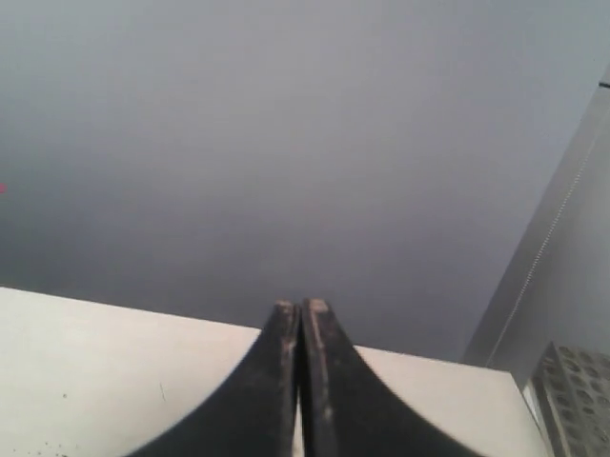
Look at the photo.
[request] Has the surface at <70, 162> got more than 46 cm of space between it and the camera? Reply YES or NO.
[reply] YES
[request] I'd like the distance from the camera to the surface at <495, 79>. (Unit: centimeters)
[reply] Roughly 79.5 cm from the viewpoint.
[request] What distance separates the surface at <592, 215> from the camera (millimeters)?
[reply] Estimated at 869 mm.
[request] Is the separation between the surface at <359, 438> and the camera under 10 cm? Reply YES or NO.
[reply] YES
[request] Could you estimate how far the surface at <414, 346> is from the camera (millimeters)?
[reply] Roughly 1063 mm from the viewpoint.
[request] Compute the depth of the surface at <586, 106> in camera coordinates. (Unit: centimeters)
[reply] I'd say 80.3 cm.
